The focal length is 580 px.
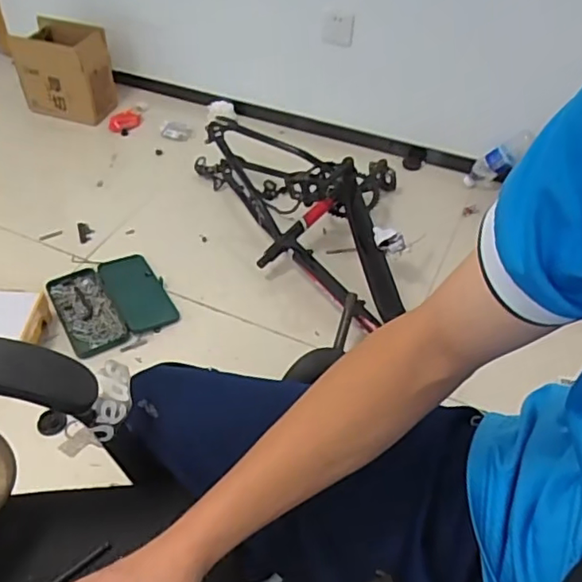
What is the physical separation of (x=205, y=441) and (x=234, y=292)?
2.895ft

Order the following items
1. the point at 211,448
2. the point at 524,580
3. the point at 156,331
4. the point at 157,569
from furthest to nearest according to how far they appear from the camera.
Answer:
the point at 156,331, the point at 211,448, the point at 524,580, the point at 157,569

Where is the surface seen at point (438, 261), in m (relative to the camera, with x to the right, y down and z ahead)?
(0.377, -0.076, 1.524)

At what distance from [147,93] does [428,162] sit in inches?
36.77

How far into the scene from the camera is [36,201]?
1.530 m

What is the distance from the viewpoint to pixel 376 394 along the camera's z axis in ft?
1.375

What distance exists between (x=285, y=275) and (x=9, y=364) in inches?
42.27

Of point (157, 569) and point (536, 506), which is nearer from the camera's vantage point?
point (157, 569)

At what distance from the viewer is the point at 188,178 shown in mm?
1670

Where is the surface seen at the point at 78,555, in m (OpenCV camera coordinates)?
(-0.193, 0.239, 0.513)

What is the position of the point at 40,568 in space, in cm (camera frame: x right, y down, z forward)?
(-22.4, 24.8, 50.5)

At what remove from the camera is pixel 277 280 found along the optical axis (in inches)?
57.68

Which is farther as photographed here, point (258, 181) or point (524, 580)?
point (258, 181)

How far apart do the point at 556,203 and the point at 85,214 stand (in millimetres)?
1412

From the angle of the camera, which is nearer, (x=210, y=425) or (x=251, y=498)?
(x=251, y=498)

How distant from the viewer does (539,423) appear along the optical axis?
1.642 ft

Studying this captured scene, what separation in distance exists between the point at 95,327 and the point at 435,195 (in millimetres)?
985

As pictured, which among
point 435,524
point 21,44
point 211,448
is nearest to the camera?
point 435,524

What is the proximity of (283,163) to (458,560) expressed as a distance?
1288mm

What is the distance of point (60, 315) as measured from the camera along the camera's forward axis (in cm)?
128.6

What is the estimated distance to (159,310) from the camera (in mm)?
1309

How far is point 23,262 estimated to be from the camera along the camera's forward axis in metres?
1.471

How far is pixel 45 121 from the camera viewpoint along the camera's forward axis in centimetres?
181.2
